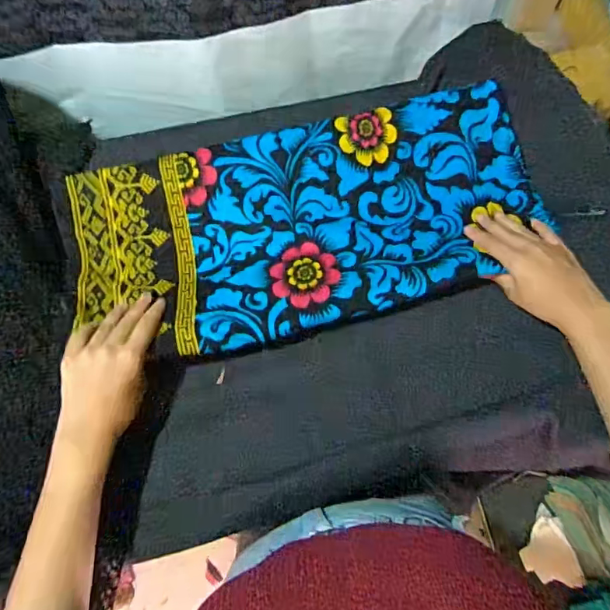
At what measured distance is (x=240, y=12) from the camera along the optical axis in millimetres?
662

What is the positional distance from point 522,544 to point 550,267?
0.436 meters

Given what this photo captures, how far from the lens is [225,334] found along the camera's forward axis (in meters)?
0.474

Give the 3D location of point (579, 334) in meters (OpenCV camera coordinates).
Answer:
(0.252, 0.027, 0.429)

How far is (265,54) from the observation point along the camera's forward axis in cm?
77.5

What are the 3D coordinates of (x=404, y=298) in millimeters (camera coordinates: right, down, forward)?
(102, -7, 488)

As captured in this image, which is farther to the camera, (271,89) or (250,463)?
(271,89)

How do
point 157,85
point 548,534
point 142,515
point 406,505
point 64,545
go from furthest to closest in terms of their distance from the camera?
point 157,85, point 548,534, point 406,505, point 142,515, point 64,545

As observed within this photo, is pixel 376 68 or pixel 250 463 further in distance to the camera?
pixel 376 68

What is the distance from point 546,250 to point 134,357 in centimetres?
41.1

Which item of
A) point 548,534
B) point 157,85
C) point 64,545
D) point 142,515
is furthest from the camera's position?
point 157,85

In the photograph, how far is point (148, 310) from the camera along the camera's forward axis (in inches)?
19.00

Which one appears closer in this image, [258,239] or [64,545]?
[64,545]

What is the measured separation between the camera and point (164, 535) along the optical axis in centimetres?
47.5

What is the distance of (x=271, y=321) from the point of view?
48.2 centimetres

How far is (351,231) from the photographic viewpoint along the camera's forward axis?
0.542 metres

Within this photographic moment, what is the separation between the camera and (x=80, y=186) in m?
0.549

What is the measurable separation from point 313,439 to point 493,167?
387 mm

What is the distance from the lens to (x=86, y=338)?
1.496 ft

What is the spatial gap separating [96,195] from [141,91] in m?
0.323

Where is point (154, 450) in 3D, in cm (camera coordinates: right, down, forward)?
(-15.2, 14.7, 48.9)

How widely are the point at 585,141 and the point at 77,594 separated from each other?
2.346 feet

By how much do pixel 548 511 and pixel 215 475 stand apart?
487 millimetres
